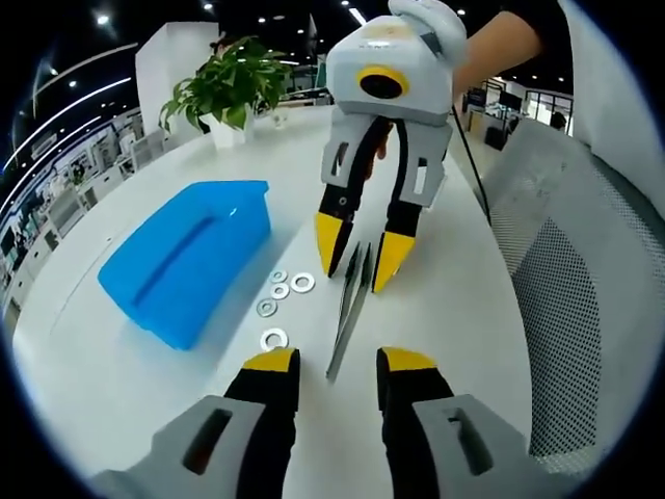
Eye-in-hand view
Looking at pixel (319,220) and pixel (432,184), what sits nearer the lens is pixel (432,184).
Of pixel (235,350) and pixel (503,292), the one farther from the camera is pixel (503,292).
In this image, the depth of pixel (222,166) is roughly 417 mm.
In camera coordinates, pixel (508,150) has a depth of 230 mm.
